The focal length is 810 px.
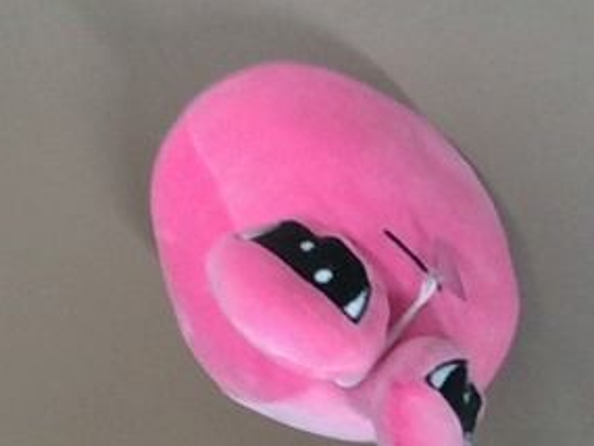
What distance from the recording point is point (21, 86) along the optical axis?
43.0 centimetres

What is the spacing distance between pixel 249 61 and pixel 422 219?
144 mm

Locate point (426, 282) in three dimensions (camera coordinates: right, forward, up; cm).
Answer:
(4.8, 29.6, -2.2)

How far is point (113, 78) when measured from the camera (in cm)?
42.1

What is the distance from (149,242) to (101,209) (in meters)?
0.031

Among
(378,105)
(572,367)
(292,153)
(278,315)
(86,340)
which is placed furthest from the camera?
(86,340)

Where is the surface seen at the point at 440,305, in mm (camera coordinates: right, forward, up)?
(53, 295, -31)

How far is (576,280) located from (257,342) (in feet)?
0.768

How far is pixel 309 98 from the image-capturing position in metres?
0.333

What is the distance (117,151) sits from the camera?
0.433 meters

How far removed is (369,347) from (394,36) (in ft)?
0.628

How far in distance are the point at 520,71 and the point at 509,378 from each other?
168 mm

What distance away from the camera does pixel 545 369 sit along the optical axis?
0.436 meters

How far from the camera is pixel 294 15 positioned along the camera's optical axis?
0.397 metres

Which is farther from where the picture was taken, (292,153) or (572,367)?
(572,367)

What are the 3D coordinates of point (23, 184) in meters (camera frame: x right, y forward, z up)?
(-0.148, 0.448, 0.020)

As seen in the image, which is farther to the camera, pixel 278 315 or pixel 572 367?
pixel 572 367

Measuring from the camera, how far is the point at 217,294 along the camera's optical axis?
0.255 meters

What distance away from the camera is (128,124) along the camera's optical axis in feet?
1.403

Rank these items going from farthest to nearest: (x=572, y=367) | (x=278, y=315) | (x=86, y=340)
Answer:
(x=86, y=340)
(x=572, y=367)
(x=278, y=315)

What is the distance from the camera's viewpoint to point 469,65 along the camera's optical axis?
391 millimetres

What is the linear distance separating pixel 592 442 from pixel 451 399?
8.75 inches

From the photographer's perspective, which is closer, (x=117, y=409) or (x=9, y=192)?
(x=9, y=192)
